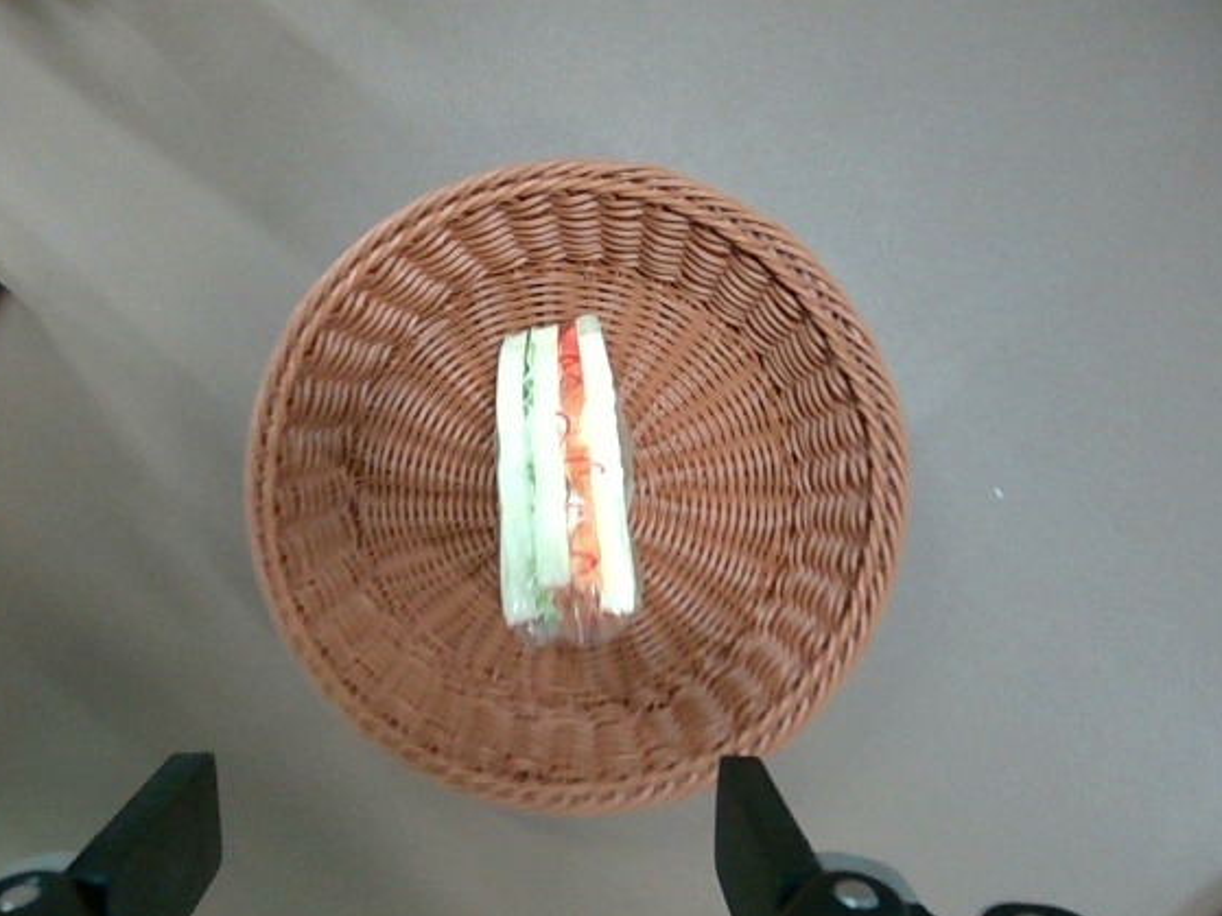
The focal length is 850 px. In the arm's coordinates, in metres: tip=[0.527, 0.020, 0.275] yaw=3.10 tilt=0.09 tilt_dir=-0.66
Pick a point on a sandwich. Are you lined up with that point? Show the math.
Sandwich: pixel (567, 482)
Where the gripper would land: (532, 590)
Error right in the picture ≈ 0.012 m
Error up in the picture ≈ 0.039 m
Picture right, in the arm's axes = (cos(yaw), sin(yaw)) = (cos(3.10), sin(3.10)) = (-0.999, 0.042)
Picture up, in the arm's axes = (-sin(yaw), cos(yaw)) = (-0.042, -0.999)
Move = error right × picture right + error up × picture up = 0.012 × (-0.999, 0.042) + 0.039 × (-0.042, -0.999) = (-0.014, -0.038) m
Goal = tip + move = (0.527, 0.020) + (-0.014, -0.038) = (0.513, -0.018) m
Length of the move = √((-0.014)² + (-0.038)²) = 0.040 m
Lined up (within 0.02 m)? 0.040 ≥ 0.02, so no
